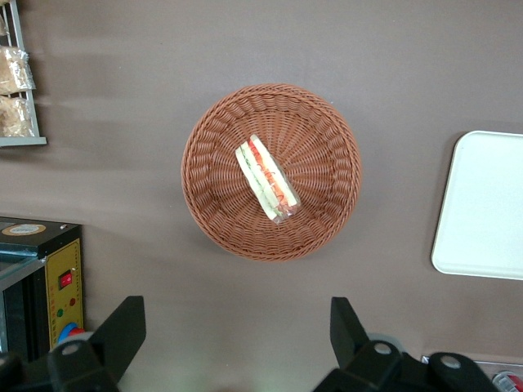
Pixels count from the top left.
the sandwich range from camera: 19 inches
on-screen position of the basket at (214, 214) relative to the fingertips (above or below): above
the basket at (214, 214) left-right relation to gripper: left
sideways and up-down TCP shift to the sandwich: 1 inch to the right; 1 inch up
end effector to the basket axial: 16 inches
